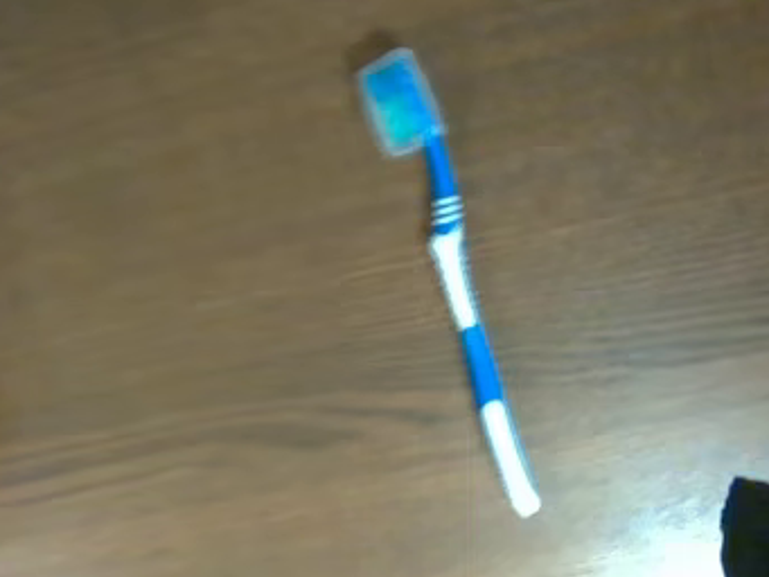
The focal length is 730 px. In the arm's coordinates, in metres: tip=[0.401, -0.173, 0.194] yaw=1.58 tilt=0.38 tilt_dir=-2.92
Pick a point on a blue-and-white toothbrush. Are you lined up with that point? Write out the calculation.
Blue-and-white toothbrush: at (398, 102)
Going straight down, the gripper lands at: (378, 316)
Offset right in the picture: about 0.008 m
Offset up in the picture: about 0.084 m
Picture right, in the arm's axes = (cos(yaw), sin(yaw)) = (cos(1.58), sin(1.58)) = (-0.009, 1.000)
Picture up, in the arm's axes = (-sin(yaw), cos(yaw)) = (-1.000, -0.009)
Move = offset right * picture right + offset up * picture up = 0.008 * (-0.009, 1.000) + 0.084 * (-1.000, -0.009) = (-0.084, 0.007) m
New position = tip + move = (0.401, -0.173) + (-0.084, 0.007) = (0.317, -0.166) m
Length of the move = sqrt((-0.084)^2 + 0.007^2) = 0.084 m
Lined up (within 0.02 m)? 0.084 >= 0.02, so no
